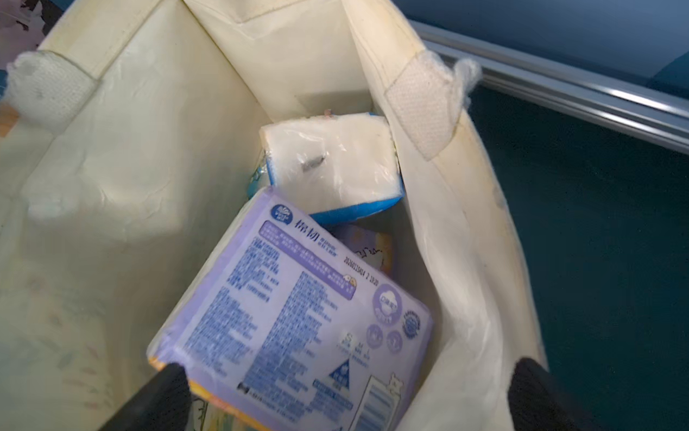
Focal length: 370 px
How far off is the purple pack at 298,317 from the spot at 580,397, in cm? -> 30.9 cm
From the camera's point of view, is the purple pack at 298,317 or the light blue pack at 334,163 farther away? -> The light blue pack
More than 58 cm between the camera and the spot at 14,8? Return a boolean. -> False
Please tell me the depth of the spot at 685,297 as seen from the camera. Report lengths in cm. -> 35.0 cm
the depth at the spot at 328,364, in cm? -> 17.2 cm
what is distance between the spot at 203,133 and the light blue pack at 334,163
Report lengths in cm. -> 11.9 cm
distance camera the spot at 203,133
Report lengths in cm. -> 27.3 cm
